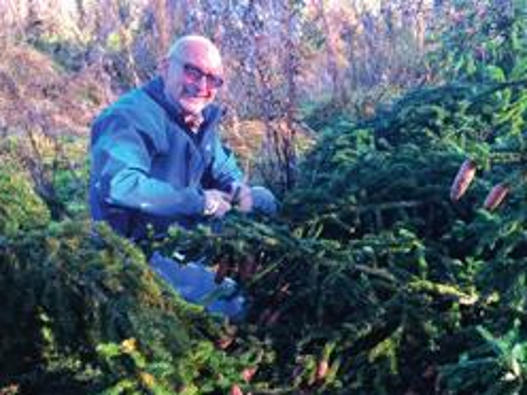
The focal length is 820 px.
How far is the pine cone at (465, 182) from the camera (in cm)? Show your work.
Opposite edges: (473, 160), (453, 200)
Actual size ≈ 15.3 cm
Size in pixels = √((473 − 453)² + (200 − 160)²) = 45 px
Distance = focal length × actual size ÷ size in pixels = 820 × 15.3 ÷ 45 = 278.8 cm
